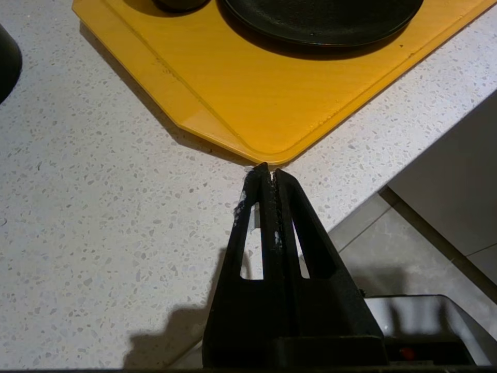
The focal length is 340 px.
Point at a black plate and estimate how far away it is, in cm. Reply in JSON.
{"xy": [307, 22], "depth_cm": 32.7}
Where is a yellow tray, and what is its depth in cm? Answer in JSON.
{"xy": [261, 100], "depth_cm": 29.6}
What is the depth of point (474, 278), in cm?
107.1
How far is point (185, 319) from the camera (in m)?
0.22
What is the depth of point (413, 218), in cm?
116.5
